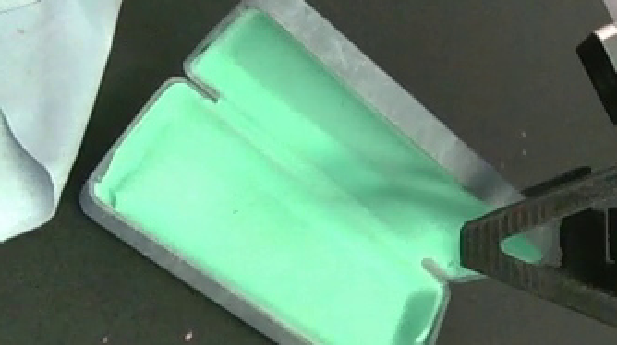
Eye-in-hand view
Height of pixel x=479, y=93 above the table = 0.0 centimeters
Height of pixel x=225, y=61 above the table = 4.2 centimeters
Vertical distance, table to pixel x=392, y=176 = 5.1 centimeters
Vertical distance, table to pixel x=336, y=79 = 7.4 centimeters
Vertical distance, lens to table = 26.2 centimeters
